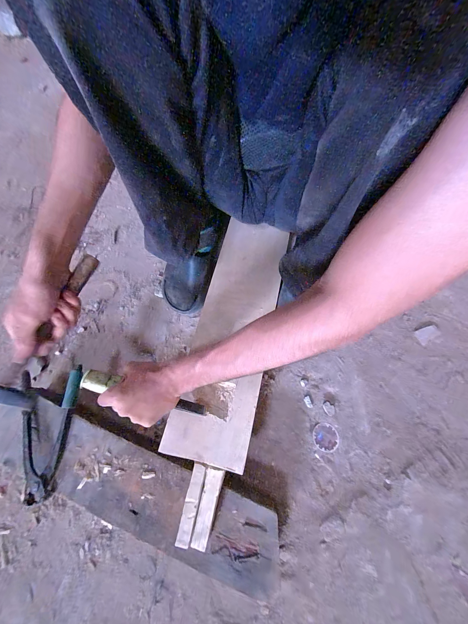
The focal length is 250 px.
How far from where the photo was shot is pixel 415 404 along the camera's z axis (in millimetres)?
562

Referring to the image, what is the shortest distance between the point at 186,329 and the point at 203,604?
1.605ft

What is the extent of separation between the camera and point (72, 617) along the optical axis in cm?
41.4

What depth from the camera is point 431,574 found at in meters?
0.436

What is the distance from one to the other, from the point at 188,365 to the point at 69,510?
0.396 meters

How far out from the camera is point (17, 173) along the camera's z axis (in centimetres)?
74.6

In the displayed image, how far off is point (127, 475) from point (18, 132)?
3.720ft

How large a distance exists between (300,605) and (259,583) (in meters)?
0.117

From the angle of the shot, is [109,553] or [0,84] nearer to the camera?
[109,553]

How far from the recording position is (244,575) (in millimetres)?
380

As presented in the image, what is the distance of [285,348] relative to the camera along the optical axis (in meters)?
0.246

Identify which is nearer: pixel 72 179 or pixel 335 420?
pixel 72 179

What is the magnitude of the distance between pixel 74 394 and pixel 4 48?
1395 mm

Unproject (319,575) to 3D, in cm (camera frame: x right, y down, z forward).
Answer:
(14.8, 45.5, 43.3)

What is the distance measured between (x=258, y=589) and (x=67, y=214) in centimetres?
61.3

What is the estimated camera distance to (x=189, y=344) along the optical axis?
58.4 cm

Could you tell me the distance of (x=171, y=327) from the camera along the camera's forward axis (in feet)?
1.964

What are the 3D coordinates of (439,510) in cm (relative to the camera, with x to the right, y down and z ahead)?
(38.5, 37.3, 47.1)

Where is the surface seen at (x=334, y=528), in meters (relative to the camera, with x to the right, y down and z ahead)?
(0.184, 0.398, 0.461)

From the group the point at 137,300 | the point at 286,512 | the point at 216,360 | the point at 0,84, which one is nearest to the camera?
the point at 216,360

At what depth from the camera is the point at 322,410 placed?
54.4cm

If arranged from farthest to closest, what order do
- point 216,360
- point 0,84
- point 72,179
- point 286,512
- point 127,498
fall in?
1. point 0,84
2. point 286,512
3. point 127,498
4. point 72,179
5. point 216,360
